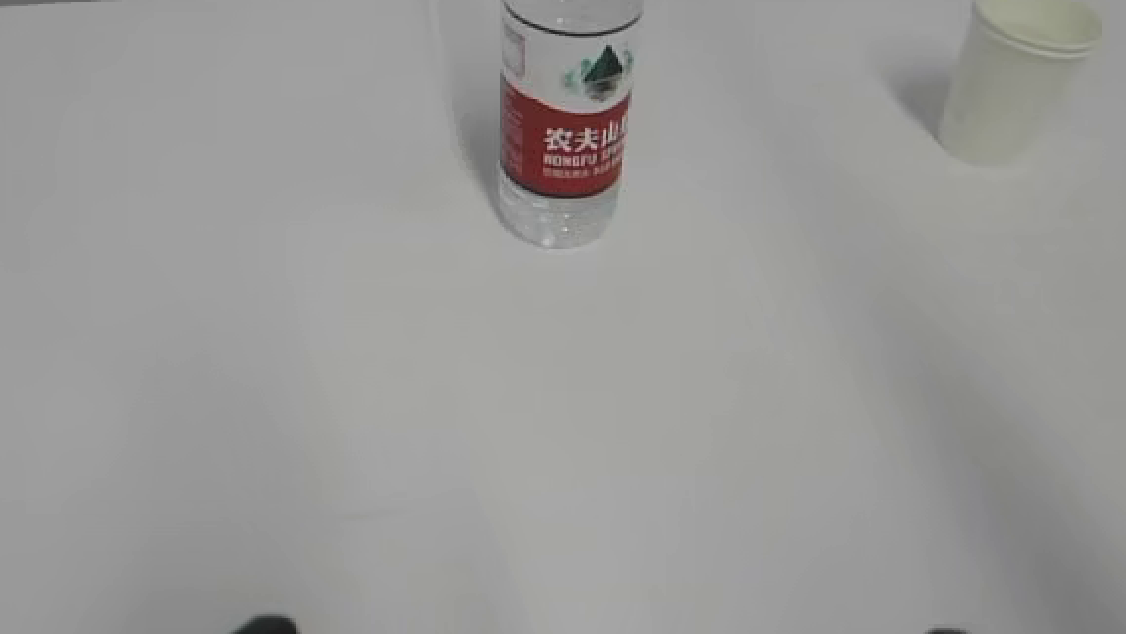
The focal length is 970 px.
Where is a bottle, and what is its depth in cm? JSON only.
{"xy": [567, 20], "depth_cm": 40.6}
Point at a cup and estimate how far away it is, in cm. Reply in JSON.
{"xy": [1034, 34], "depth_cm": 54.3}
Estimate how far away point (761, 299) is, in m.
0.487
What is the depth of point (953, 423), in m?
0.443
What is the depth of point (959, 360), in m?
0.470
